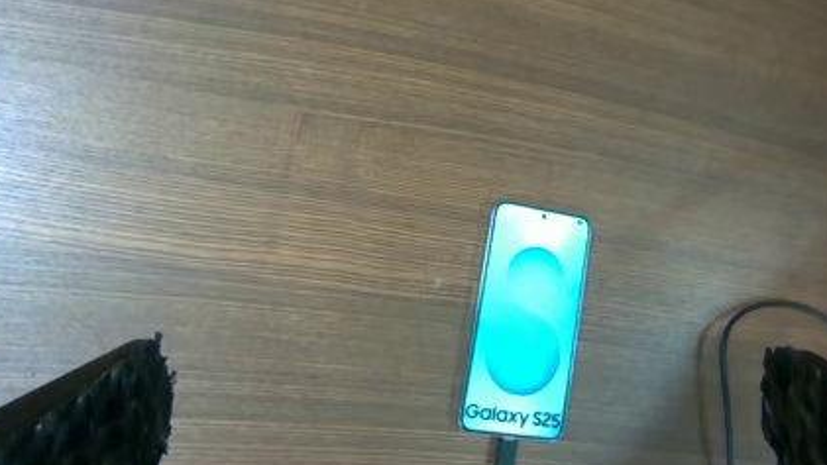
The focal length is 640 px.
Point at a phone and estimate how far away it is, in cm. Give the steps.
Pixel: (527, 318)
Edges: (509, 436), (543, 211)
Apparent size = sqrt((543 - 509)**2 + (436 - 211)**2) = 228 px
Real size ~ 14.5 cm
Depth = focal length * real size / apparent size = 640 * 14.5 / 228 = 40.7 cm
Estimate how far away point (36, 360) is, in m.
0.338
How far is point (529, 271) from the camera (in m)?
0.419
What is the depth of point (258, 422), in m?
0.365
